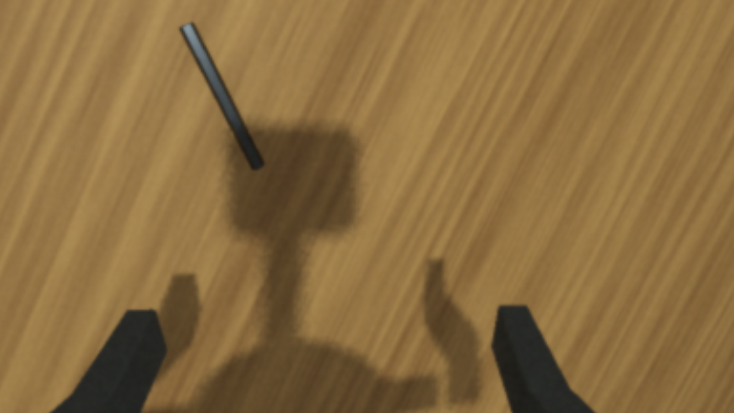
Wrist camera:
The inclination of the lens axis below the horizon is 64 degrees.
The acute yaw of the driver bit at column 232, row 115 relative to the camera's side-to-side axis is 67 degrees.
